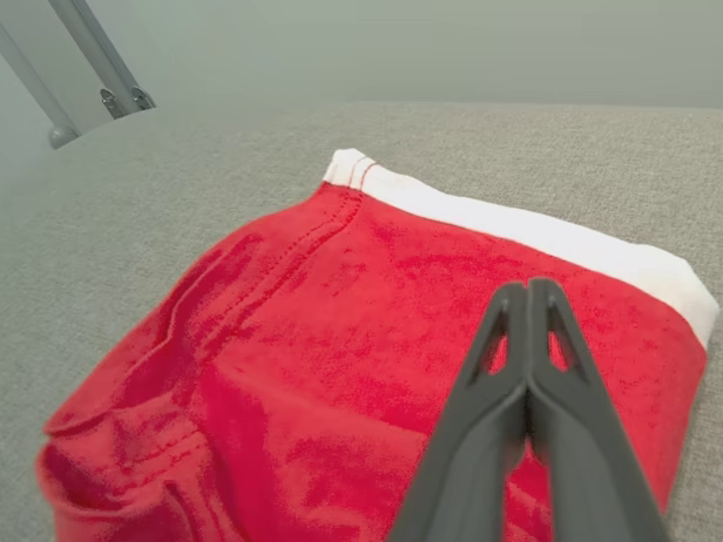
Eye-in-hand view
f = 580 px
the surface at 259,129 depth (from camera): 44 cm
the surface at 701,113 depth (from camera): 29 cm
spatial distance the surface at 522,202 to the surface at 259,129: 24 cm
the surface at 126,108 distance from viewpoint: 101 cm
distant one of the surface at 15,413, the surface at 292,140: the surface at 292,140
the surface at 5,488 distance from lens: 25 cm
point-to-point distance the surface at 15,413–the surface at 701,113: 36 cm
